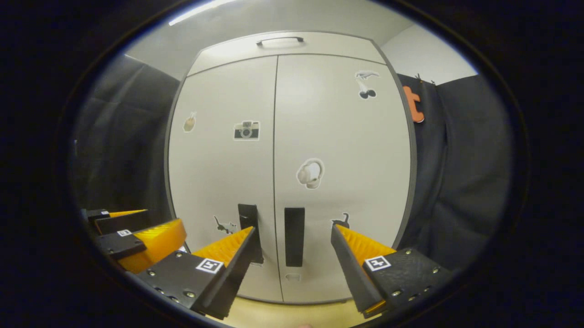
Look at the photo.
Give me the depth of the spot at pixel (344, 187).
Approximately 210 millimeters.
What is the distance between the camera and the spot at pixel (286, 58)?
206 millimeters or so.
Measure the spot at pixel (344, 187) to the spot at pixel (305, 265), straight line.
Just about 191 millimeters.
What is the depth value of the spot at pixel (266, 90)?
Estimated at 211 millimeters.
How far away from the viewer does the spot at pixel (305, 265) sit?
Depth: 222 millimeters.
